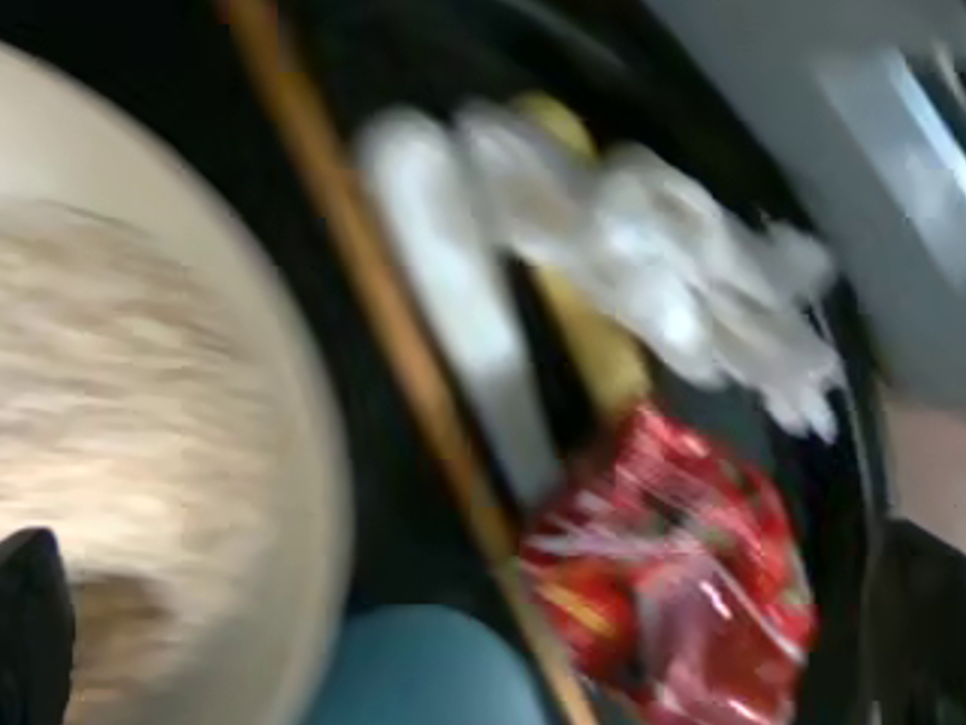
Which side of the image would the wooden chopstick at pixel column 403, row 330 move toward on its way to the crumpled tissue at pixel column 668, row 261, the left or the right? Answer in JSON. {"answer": "right"}
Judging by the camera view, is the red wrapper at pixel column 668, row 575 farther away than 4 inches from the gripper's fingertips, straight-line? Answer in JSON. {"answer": true}
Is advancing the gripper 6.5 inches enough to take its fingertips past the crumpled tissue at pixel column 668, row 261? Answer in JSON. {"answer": true}
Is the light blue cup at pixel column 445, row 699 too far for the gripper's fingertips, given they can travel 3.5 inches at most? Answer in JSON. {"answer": true}
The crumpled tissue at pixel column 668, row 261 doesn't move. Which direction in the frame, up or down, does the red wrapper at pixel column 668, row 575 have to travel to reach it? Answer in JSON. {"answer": "up"}
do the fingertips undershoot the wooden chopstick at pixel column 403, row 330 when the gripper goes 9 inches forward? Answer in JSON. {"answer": false}
